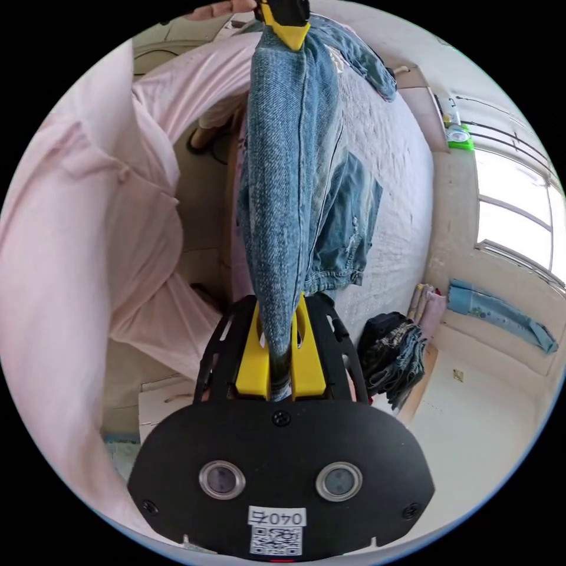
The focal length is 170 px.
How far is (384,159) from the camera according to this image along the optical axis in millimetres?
465

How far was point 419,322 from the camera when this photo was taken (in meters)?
1.375

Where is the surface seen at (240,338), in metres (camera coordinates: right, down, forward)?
(-0.022, 0.024, 0.079)

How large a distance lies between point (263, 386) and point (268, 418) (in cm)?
1.7

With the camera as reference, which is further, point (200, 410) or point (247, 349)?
point (247, 349)

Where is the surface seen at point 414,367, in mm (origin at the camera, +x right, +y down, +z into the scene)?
(529, 308, 503)

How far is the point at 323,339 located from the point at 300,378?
0.081 feet

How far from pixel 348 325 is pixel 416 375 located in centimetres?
36.0

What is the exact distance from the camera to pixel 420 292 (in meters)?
1.347

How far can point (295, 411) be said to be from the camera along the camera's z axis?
46mm

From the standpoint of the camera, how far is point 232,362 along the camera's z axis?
6.8 cm

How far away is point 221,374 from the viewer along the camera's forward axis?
0.063m

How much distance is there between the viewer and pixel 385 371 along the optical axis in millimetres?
570

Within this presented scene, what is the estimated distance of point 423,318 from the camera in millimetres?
1351

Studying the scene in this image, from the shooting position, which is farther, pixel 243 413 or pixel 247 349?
pixel 247 349

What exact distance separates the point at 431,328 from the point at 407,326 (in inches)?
40.54

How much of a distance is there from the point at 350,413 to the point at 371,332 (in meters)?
0.797

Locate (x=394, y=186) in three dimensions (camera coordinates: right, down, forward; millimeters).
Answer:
(509, -481, 570)

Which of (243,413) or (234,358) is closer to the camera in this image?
(243,413)

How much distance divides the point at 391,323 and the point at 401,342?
0.124 meters

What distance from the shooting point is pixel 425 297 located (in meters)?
1.324
